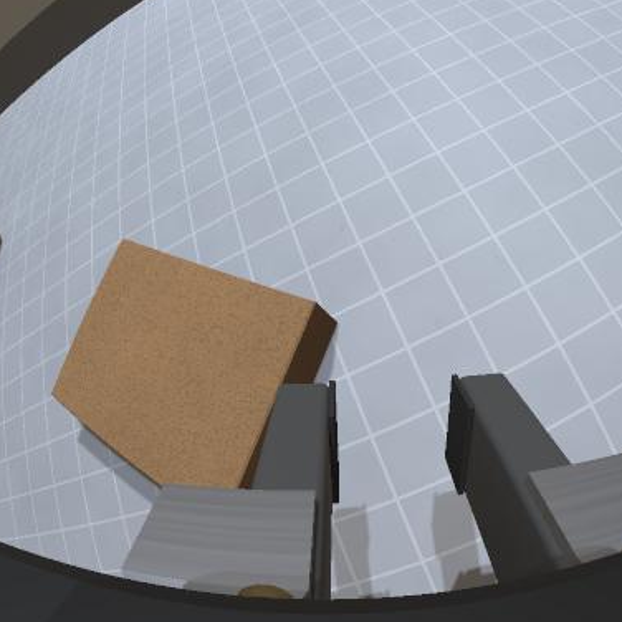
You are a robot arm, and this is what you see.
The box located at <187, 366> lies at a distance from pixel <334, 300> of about 7 centimetres.
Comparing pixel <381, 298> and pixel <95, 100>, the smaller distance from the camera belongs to pixel <381, 298>.
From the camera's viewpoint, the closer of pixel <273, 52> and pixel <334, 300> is pixel <334, 300>.
